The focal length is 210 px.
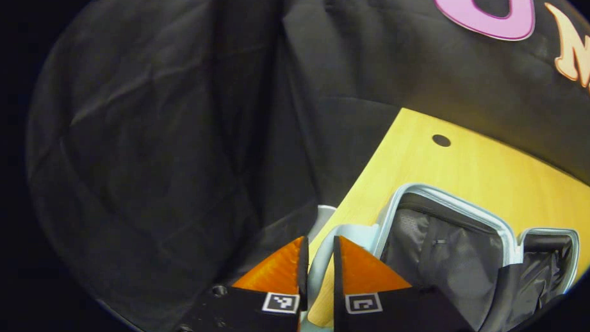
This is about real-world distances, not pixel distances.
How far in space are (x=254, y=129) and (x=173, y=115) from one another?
0.274 meters

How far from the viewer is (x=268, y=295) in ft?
0.219

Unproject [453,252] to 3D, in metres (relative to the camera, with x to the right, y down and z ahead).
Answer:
(0.199, 0.136, 0.186)

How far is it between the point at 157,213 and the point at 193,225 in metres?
0.135

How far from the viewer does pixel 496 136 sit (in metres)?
0.392

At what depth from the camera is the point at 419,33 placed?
352 millimetres

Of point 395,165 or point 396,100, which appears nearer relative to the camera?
point 395,165

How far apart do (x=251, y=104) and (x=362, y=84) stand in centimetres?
35.4

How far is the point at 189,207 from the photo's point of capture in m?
0.476

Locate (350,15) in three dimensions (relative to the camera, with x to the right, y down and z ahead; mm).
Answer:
(139, -487, 420)

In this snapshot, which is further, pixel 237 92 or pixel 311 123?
pixel 311 123

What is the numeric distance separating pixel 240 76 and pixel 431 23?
1.713 ft

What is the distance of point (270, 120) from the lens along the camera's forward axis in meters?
0.661

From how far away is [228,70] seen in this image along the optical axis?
414 millimetres

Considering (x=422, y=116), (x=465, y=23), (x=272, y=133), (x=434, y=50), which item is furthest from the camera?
(x=272, y=133)

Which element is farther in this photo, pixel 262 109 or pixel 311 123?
pixel 311 123

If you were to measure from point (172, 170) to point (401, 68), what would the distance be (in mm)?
671

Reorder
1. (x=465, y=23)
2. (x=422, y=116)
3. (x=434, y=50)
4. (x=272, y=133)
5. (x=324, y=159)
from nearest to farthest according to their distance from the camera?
(x=465, y=23), (x=434, y=50), (x=422, y=116), (x=272, y=133), (x=324, y=159)

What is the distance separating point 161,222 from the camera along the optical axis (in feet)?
1.342

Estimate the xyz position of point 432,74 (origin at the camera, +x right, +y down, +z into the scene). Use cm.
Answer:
(37.4, -29.1, 42.2)

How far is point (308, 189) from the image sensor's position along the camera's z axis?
0.967m

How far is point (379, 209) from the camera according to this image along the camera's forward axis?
1.027 feet

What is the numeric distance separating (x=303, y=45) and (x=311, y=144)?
444 mm
